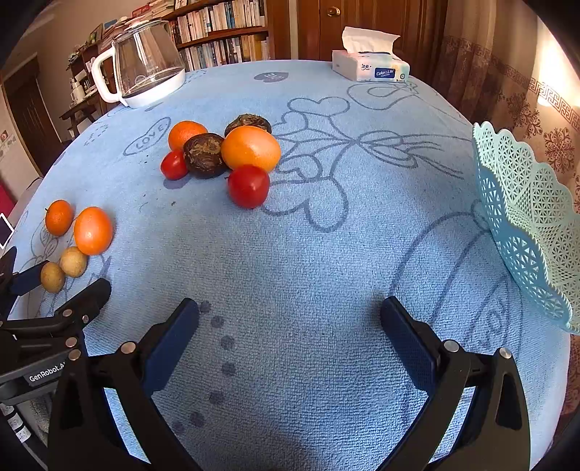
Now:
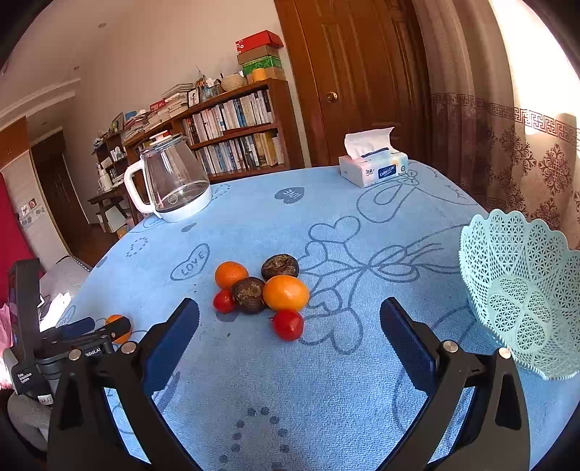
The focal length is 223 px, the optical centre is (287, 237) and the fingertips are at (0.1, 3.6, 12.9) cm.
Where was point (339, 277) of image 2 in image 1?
[321, 145]
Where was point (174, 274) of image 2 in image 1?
[128, 150]
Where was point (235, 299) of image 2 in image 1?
[186, 156]
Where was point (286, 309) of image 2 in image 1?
[248, 165]
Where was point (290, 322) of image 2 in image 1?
[251, 181]
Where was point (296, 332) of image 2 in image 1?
[258, 194]
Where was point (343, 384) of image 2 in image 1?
[318, 274]
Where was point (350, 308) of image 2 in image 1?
[333, 177]
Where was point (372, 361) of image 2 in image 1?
[360, 247]
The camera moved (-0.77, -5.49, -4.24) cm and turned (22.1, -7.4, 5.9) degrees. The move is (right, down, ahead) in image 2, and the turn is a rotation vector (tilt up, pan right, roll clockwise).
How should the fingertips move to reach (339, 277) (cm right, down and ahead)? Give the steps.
Match in image 1: (321, 145)
Lens distortion: too large to triangulate
Depth ≈ 24.0 cm
Right of the camera ≈ 5.8 cm
Down from the camera ≈ 4.4 cm
From the fingertips = (right, down, depth) - fingertips = (5.8, 4.4, 24.0) - (0.1, 3.6, 12.9) = (5.7, 0.8, 11.1) cm
Between the fingers? no
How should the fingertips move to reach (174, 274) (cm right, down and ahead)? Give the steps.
Match in image 1: (128, 150)
Lens distortion: too large to triangulate
Depth ≈ 30.7 cm
Right of the camera ≈ -17.2 cm
Down from the camera ≈ 5.6 cm
From the fingertips = (right, down, depth) - fingertips = (-17.2, 5.6, 30.7) - (0.1, 3.6, 12.9) = (-17.3, 2.0, 17.8) cm
Between the fingers? no
